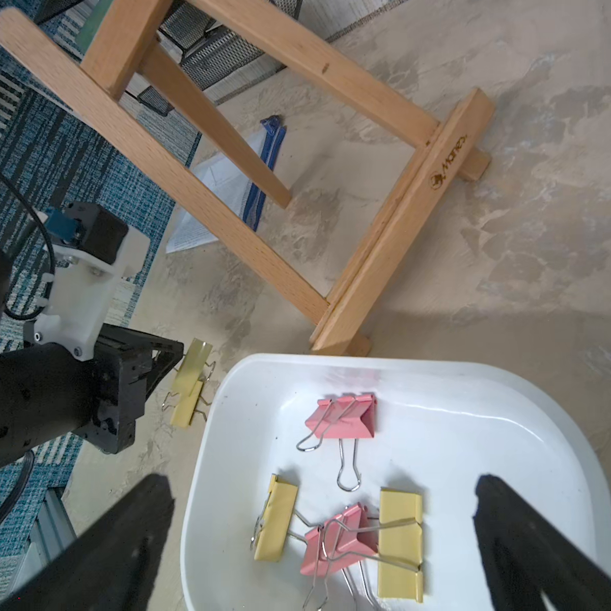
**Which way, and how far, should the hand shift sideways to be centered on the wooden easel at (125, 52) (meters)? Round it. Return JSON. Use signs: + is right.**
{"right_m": -0.11}

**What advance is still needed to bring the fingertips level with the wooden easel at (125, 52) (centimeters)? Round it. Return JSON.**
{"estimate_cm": 16}

